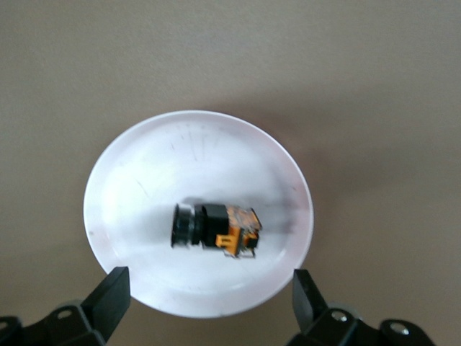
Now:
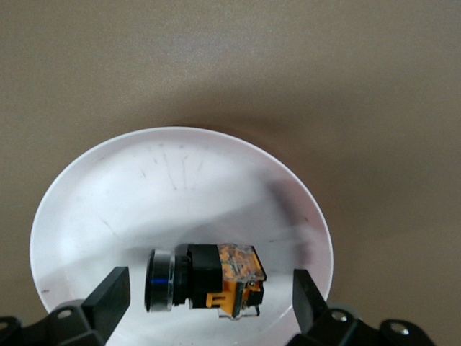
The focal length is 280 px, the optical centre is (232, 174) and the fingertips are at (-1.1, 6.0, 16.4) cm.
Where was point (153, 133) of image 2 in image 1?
[184, 115]
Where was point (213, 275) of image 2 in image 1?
[222, 223]
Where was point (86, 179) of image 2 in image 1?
[128, 148]
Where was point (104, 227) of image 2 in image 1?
[138, 187]
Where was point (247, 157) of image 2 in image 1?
[253, 138]
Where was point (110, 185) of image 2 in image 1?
[146, 154]
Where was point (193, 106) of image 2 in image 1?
[213, 96]
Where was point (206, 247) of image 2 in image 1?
[217, 205]
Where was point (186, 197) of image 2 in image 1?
[203, 166]
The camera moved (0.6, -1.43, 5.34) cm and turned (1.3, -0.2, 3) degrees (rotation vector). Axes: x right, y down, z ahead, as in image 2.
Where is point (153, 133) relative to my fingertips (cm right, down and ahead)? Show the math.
Match in image 1: (184, 115)
Lens distortion: small
Corrected for the turn = (184, 115) rotated by (-1.3, 0.2, -3) degrees = (182, 124)
Shift in x = 182 - 153 = 29 px
Pixels from centre = 182 - 232 = -50 px
Depth = (focal length * move right - pixels from centre * move ahead) / shift = (280 * 0.6 - (-50) * 5.34) / 29 = (168 - (-267)) / 29 = 435 / 29 = 15.0 cm
Right of the camera = (x - centre x) * depth / focal length = (153 - 232) * 15.0 / 280 = -4.2 cm
Down from the camera = (y - centre y) * depth / focal length = (133 - 174) * 15.0 / 280 = -2.2 cm
Offset = (right, down, depth) - fingertips = (-4.2, -2.2, 15.0) - (-1.1, 6.0, 16.4) = (-3.1, -8.2, -1.4) cm
Between the fingers? no
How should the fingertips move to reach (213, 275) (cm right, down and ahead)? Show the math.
Match in image 1: (222, 223)
Lens distortion: small
Corrected for the turn = (222, 223) rotated by (-1.3, 0.2, -3) degrees = (226, 230)
Shift in y = 230 - 275 = -45 px
Pixels from centre = 230 - 174 = 56 px
Depth = (focal length * move down - pixels from centre * move ahead) / shift = (280 * (-1.43) - 56 * 5.34) / (-45) = (-400.4 - 299.04) / (-45) = -699.44 / (-45) = 15.5 cm
Right of the camera = (x - centre x) * depth / focal length = (213 - 232) * 15.5 / 280 = -1.1 cm
Down from the camera = (y - centre y) * depth / focal length = (275 - 174) * 15.5 / 280 = 5.6 cm
Offset = (right, down, depth) - fingertips = (-1.1, 5.6, 15.5) - (-1.1, 6.0, 16.4) = (0.0, -0.4, -0.9) cm
Between the fingers? yes
